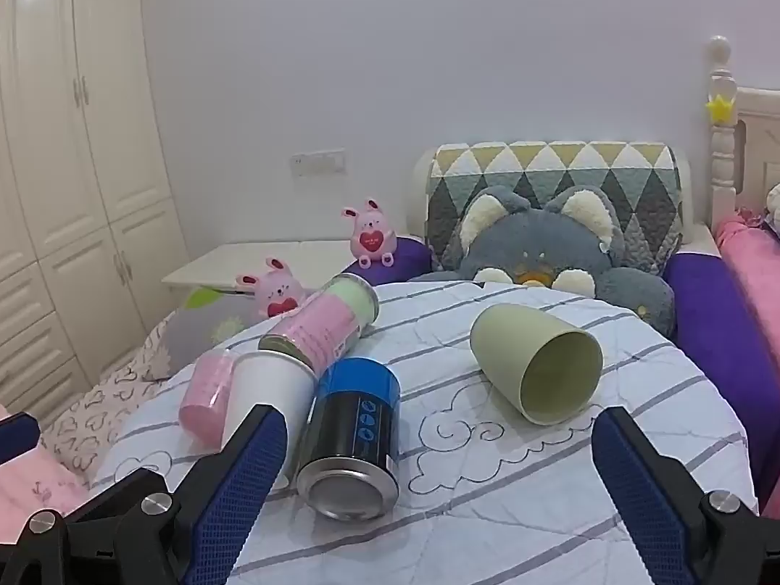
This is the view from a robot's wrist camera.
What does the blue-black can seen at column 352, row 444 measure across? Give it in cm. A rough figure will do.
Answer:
~6 cm
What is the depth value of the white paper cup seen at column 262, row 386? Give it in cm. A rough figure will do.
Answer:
~31 cm
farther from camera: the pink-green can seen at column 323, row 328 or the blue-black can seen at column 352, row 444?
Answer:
The pink-green can
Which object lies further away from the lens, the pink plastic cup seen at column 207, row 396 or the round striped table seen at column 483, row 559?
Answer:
The pink plastic cup
